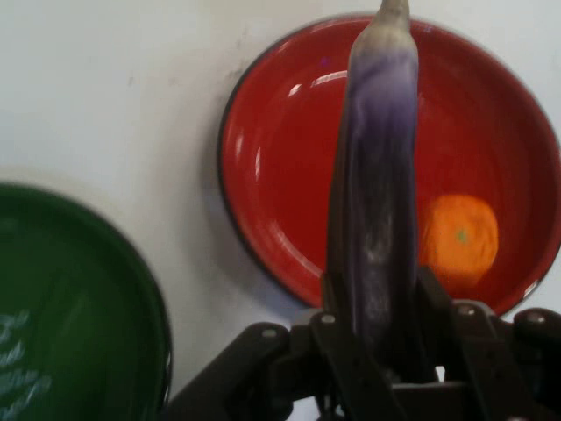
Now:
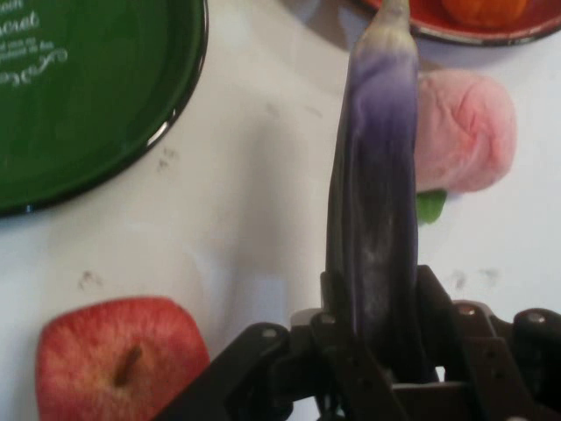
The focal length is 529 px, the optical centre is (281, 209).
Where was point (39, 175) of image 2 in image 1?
out of view
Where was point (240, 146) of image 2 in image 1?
out of view
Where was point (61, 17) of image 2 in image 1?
[43, 350]
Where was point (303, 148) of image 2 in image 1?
out of view
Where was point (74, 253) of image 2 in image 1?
out of view
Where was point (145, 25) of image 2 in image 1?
[118, 349]
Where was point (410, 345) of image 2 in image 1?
moved
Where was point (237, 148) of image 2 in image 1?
out of view
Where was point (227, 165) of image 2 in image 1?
out of view
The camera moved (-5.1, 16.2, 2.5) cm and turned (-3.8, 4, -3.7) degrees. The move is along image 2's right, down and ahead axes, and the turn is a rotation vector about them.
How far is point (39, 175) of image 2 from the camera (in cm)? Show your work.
Match in image 1: out of view, so can't triangulate
Depth ≈ 26.5 cm
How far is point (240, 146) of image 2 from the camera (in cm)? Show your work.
Match in image 1: out of view, so can't triangulate
Depth ≈ 30.0 cm
